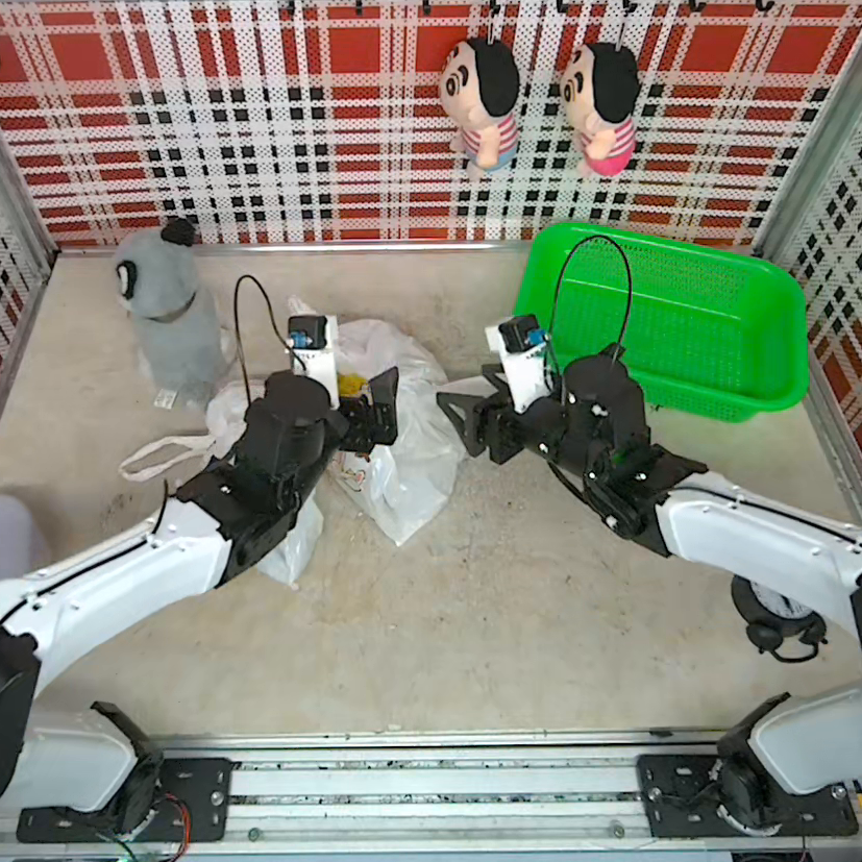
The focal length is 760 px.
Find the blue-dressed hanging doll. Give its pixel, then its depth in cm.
(481, 75), 92.8 cm
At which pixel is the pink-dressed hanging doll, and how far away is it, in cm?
(600, 88), 94.0 cm
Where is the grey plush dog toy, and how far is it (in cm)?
(178, 337), 100.7 cm
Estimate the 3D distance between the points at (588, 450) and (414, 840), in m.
0.416
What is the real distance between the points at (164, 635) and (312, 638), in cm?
16.5
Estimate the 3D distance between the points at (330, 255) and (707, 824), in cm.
89.1
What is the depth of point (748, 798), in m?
0.652
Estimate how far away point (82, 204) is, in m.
1.209
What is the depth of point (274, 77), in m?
1.050
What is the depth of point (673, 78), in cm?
105.0
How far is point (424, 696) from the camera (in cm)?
81.5
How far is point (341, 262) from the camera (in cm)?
125.8
